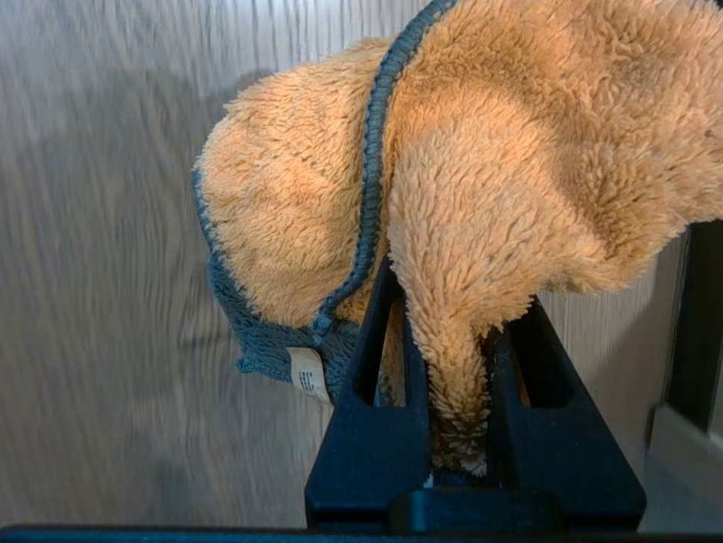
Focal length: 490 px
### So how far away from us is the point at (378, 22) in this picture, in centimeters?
approx. 34.3 cm

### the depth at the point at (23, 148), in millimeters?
approx. 321 mm

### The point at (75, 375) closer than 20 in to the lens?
yes

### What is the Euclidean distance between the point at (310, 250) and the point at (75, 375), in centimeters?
approx. 31.1 cm

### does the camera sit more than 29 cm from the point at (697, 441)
yes

